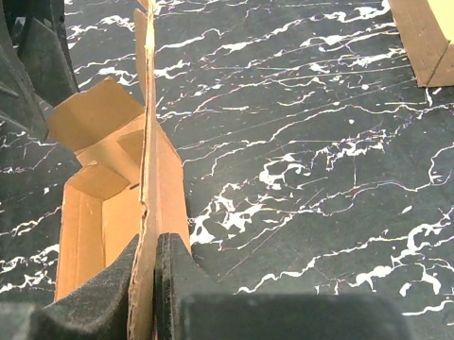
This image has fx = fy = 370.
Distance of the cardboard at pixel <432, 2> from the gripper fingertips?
38.1 centimeters

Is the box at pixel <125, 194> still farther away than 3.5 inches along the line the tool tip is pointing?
yep

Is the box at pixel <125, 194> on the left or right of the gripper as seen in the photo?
left

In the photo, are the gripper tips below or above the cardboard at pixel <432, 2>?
below

